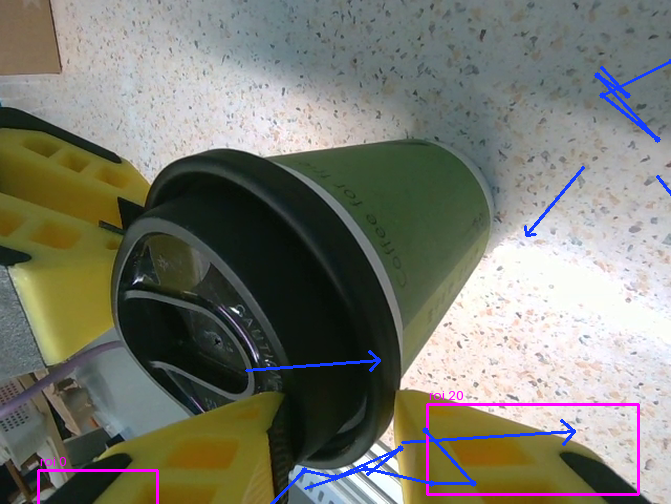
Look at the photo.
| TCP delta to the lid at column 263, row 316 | left by 1.5 cm, up by 2.7 cm, back by 0.3 cm |
